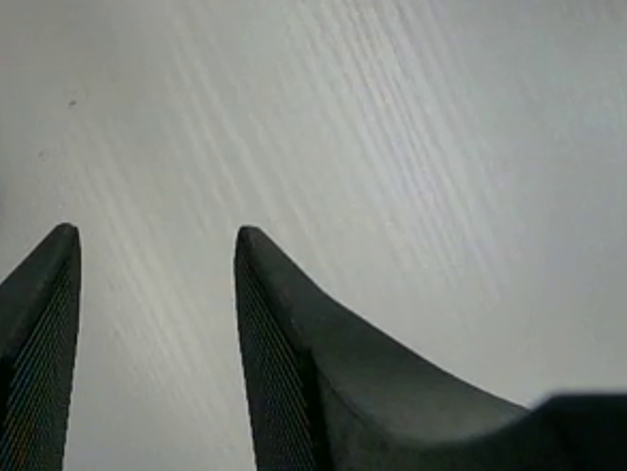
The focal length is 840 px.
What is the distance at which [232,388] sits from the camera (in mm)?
308

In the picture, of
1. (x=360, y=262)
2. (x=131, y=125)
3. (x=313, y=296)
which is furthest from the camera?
(x=360, y=262)

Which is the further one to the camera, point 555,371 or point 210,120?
point 555,371

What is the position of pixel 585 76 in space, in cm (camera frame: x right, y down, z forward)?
(8.8, -5.3, 28.8)

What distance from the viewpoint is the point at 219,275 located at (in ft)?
0.964

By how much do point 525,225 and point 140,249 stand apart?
13.2 cm

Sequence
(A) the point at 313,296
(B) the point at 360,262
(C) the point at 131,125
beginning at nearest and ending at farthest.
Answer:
(A) the point at 313,296
(C) the point at 131,125
(B) the point at 360,262

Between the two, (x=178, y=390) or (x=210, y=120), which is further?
(x=178, y=390)

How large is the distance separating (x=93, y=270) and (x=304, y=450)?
0.220 m

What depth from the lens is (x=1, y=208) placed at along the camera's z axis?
27.6 cm

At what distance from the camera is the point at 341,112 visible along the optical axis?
28.1 cm

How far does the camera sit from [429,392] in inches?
3.29

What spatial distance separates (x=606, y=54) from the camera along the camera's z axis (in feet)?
0.942

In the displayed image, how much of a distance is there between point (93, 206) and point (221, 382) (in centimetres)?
7.9

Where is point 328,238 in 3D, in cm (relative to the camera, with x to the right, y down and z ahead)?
(0.4, 0.1, 29.5)

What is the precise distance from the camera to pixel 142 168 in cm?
27.8

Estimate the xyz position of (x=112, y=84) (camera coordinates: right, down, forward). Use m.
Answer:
(-0.066, -0.049, 0.268)

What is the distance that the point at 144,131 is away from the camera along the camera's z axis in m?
0.274

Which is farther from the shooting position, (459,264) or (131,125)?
(459,264)

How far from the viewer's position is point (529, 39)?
28.2 centimetres

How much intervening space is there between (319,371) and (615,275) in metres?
0.247

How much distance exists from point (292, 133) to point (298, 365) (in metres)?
0.197

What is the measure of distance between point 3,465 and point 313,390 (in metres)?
0.030
